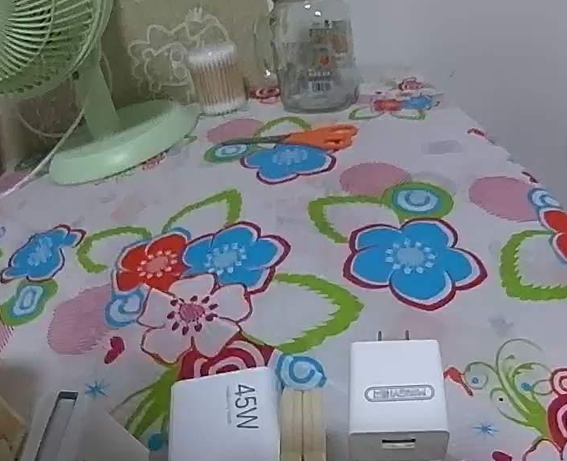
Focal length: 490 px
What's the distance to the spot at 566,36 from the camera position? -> 23.5 inches
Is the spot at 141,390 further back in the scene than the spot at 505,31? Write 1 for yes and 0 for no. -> 0
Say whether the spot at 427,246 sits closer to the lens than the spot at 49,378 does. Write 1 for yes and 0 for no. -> 0
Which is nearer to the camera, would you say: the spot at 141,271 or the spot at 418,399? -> The spot at 418,399
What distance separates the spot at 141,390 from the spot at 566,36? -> 27.9 inches
